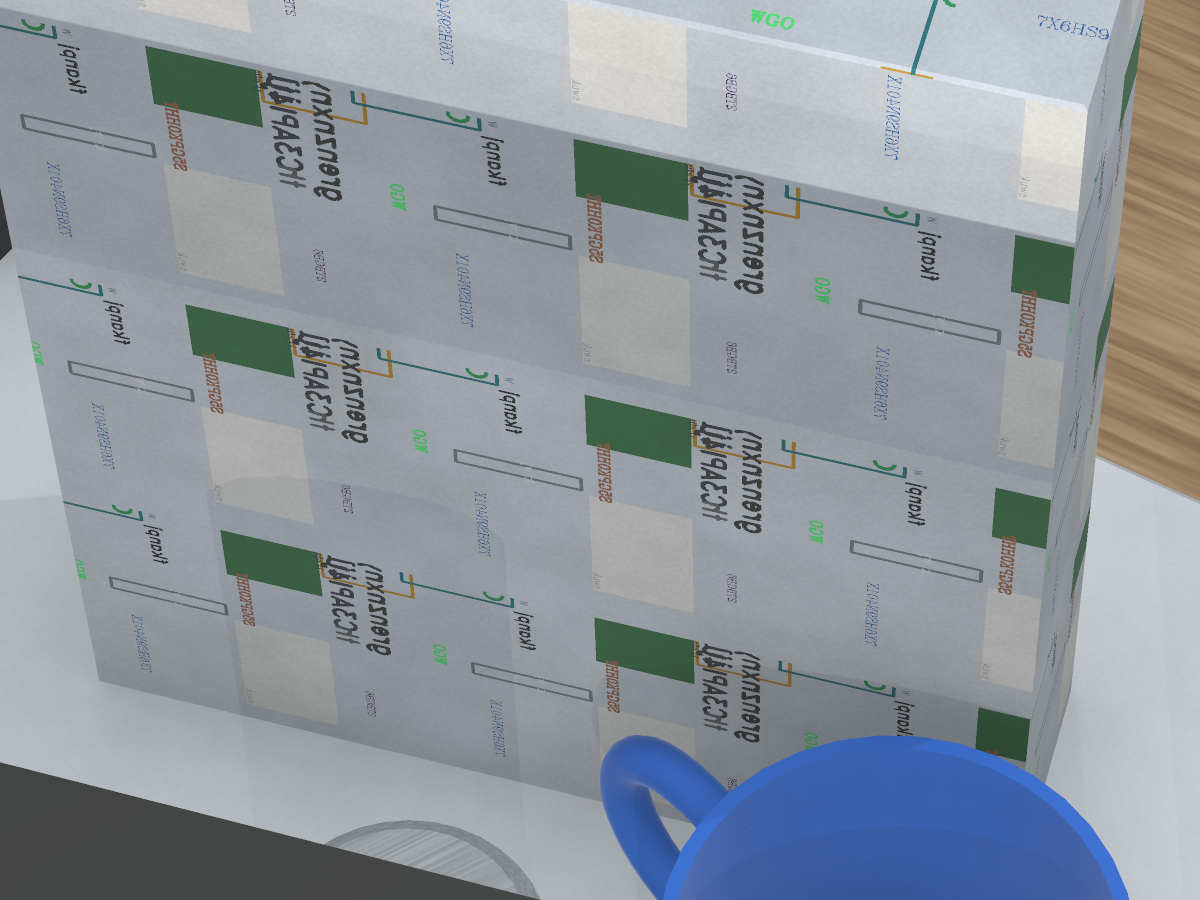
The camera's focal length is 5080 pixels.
- Kindly provide the distance between the surface at 89,5 and the surface at 565,784.
- 25.1 cm
- What's the range from the camera to the surface at 918,685?
- 100.6 cm
- The surface at 696,187: more than 40 cm from the lens or not? Reply YES or NO.
- YES
- Depth reading at the surface at 1130,212?
- 209.4 cm
- What's the distance to the surface at 89,5 from the camera position?
- 89.7 cm
- Estimate depth: the surface at 565,784.
- 108.1 cm
- Quick sanity check: the surface at 426,181 more than 42 cm out from the camera? Reply YES or NO.
- YES
- Check: the surface at 897,428 nearer than 60 cm to camera? Reply YES or NO.
- NO
